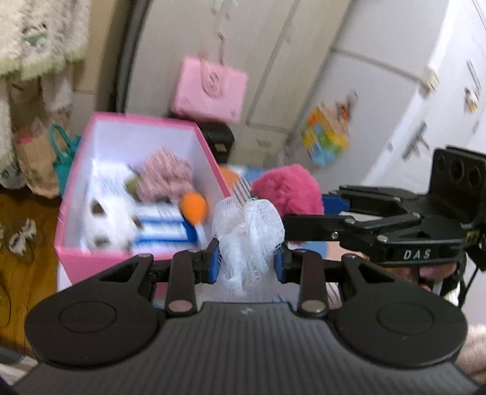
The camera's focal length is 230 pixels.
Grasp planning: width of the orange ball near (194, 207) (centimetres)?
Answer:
About 4.2 centimetres.
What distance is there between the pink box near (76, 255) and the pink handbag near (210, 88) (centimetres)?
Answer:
About 93.3 centimetres.
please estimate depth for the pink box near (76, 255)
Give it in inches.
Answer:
About 5.7 inches.
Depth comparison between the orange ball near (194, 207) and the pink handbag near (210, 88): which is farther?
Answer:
The pink handbag.
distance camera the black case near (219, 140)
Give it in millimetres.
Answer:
About 1006 millimetres.
